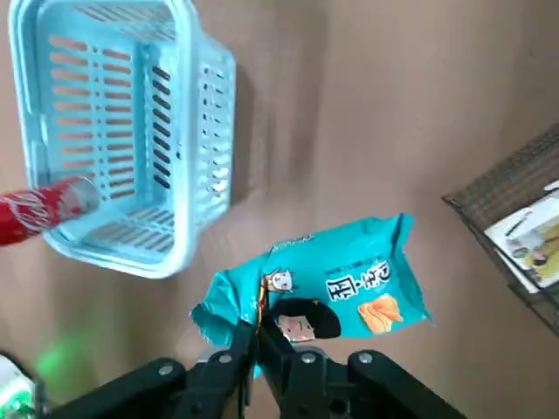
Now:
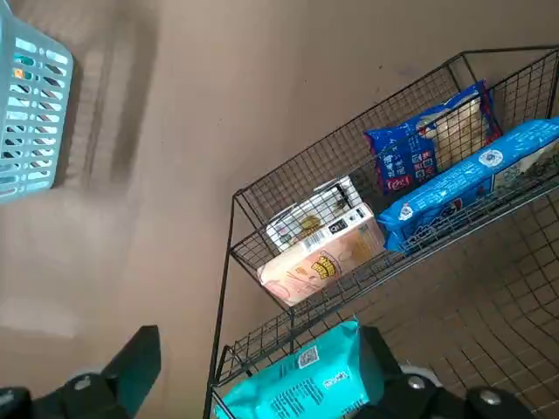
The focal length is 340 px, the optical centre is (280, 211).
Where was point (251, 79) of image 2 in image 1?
[453, 62]
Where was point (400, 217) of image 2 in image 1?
out of view
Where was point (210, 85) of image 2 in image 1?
[400, 76]
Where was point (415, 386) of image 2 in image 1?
on the gripper
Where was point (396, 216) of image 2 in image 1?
out of view
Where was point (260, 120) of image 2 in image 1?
[465, 111]
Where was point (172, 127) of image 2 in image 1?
[353, 131]
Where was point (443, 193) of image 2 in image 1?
out of view
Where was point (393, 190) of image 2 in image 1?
out of view
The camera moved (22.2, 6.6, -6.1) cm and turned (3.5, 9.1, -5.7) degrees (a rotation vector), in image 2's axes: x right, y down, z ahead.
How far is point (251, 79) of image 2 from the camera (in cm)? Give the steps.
In image 1: (453, 62)
Lens distortion: small
Corrected for the turn = (453, 62) rotated by (-3.5, -9.1, 5.7) degrees = (398, 109)
Parallax in x = 398 − 251 = 147 px
Pixels from centre = 398 − 280 = 118 px
Depth = (focal length × move right − pixels from centre × move ahead) / parallax = (340 × 22.2 − 118 × (-6.1)) / 147 = (7548 − (-719.8)) / 147 = 8267.8 / 147 = 56.2 cm
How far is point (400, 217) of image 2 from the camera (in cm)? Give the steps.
In image 1: out of view, so can't triangulate
Estimated depth ≈ 38.2 cm
